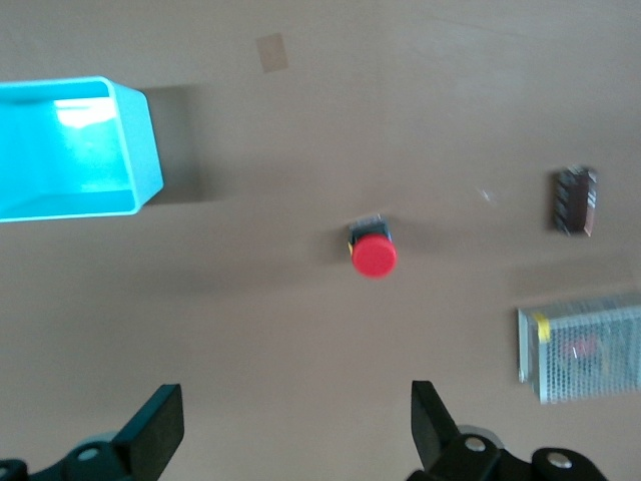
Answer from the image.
Prompt: Would the cyan box at 60,203 be left of centre in a horizontally flipped copy of this image? Return JSON.
Response: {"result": "no"}

Prompt: Should the operator aim the camera further right or left to frame the cyan box at 60,203 in the middle? Return JSON.
Response: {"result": "left"}

